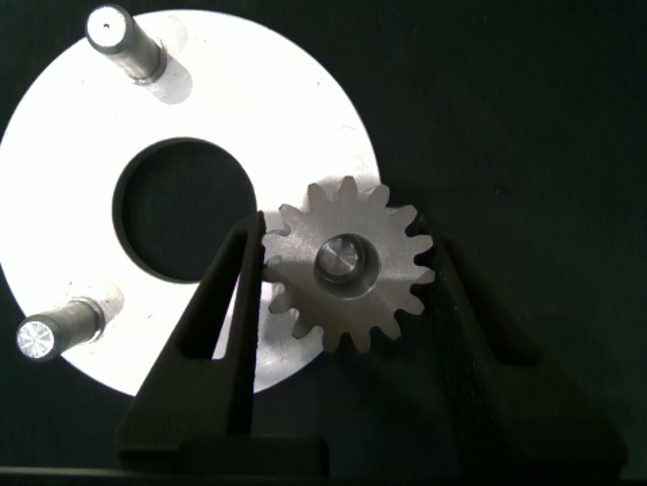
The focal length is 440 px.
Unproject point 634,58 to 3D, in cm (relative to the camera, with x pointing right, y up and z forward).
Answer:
(11.3, 6.7, 16.4)

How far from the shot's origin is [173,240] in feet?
0.520

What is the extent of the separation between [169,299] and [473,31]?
0.479 feet

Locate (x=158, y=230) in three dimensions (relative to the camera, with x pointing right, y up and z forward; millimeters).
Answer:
(-61, 5, 158)

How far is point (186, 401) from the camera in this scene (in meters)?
0.070

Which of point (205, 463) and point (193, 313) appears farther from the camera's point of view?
point (193, 313)

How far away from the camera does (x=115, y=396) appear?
0.528 feet

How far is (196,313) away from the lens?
8.6 cm

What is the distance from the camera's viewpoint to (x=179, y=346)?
79 millimetres

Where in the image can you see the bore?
(341,257)

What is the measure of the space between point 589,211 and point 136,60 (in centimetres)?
16.5

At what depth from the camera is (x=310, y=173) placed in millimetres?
152

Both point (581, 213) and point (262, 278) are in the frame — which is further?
point (581, 213)

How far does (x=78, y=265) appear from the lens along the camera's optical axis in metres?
0.150

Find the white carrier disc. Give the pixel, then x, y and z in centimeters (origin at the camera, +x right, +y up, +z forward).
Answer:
(61, 161), at (-9.2, 2.9, 14.8)

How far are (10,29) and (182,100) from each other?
0.072 meters

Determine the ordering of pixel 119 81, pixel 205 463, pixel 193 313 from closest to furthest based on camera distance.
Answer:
pixel 205 463 → pixel 193 313 → pixel 119 81

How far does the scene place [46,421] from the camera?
0.161 m

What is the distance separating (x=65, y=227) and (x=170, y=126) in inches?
2.03
